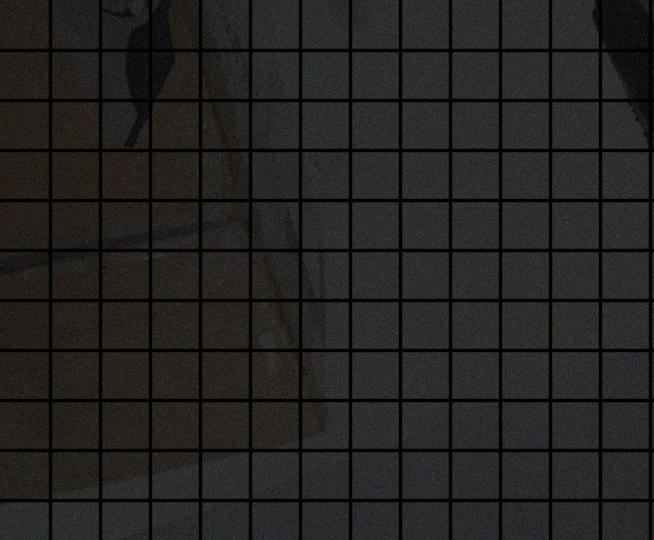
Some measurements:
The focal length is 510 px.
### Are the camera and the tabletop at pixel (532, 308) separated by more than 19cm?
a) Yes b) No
a

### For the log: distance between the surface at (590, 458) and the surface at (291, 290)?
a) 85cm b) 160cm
b

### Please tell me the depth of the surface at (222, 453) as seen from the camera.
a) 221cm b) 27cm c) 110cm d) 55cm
b

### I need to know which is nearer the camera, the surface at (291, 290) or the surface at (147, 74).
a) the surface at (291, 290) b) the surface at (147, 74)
b

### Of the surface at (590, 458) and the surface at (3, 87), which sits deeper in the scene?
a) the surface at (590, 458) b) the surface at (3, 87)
a

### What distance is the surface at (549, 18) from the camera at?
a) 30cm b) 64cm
a

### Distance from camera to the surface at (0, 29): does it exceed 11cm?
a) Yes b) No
a

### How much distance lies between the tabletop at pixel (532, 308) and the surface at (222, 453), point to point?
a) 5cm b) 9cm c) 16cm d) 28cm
d

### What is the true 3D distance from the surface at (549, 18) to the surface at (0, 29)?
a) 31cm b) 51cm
a

